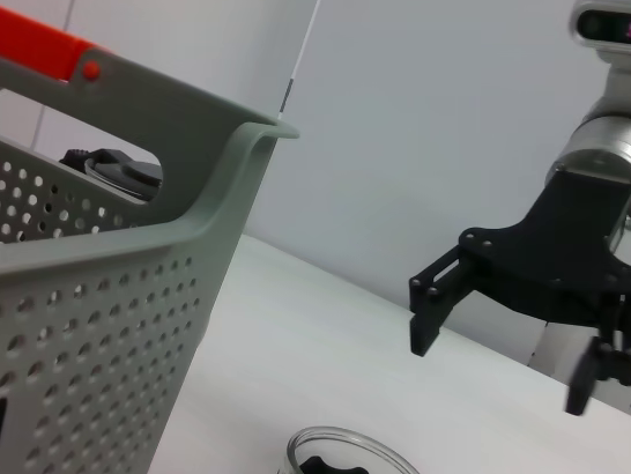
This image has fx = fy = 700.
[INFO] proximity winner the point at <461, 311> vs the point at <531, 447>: the point at <531, 447>
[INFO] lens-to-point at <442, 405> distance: 0.578 m
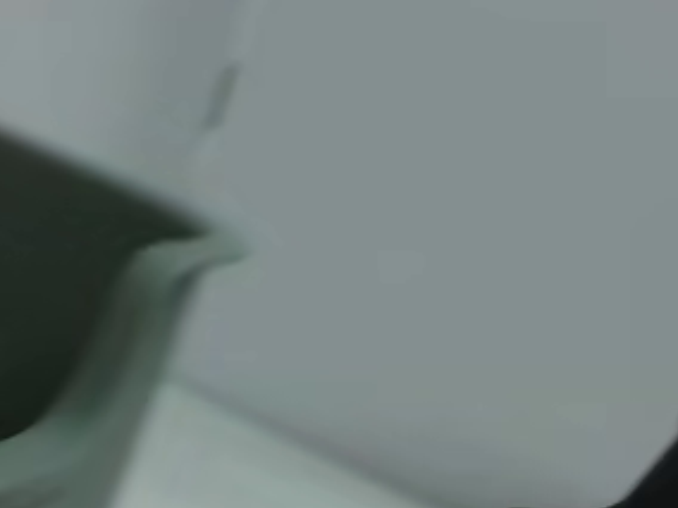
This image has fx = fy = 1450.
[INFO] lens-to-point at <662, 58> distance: 0.837 m
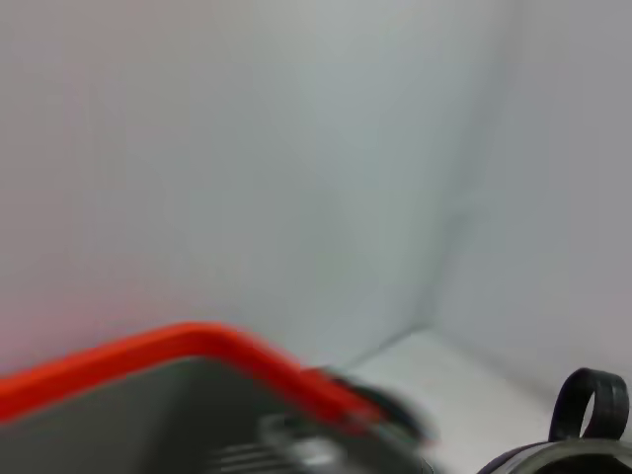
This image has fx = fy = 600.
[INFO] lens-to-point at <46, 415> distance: 0.358 m
